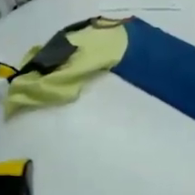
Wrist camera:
**Camera-wise, the yellow-green garment at pixel (70, 68) or the spot at pixel (71, 13), which is closer?**
the yellow-green garment at pixel (70, 68)

**Work out whether the spot at pixel (81, 108) or the spot at pixel (129, 130) is the more distant one.**
the spot at pixel (81, 108)

**Can you tell how far the spot at pixel (71, 92) is from the camera? A rough figure will do.**
roughly 12 inches

**depth of the spot at pixel (162, 181)
A rough figure will do.**
roughly 7 inches

**What is the direct line distance between the yellow-green garment at pixel (70, 68) and the spot at pixel (129, 130)? A rough figure will do.**
roughly 7 inches

